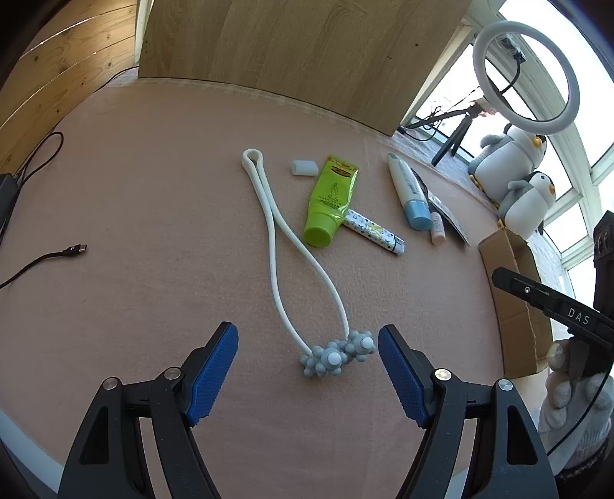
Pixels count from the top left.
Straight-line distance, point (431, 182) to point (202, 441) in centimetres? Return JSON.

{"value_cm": 49.7}

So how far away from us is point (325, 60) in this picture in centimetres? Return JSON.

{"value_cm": 29.9}

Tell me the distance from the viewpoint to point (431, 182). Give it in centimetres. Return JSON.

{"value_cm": 38.7}

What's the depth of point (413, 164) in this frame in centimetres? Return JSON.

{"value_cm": 38.8}

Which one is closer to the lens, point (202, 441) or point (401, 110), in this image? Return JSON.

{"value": "point (202, 441)"}

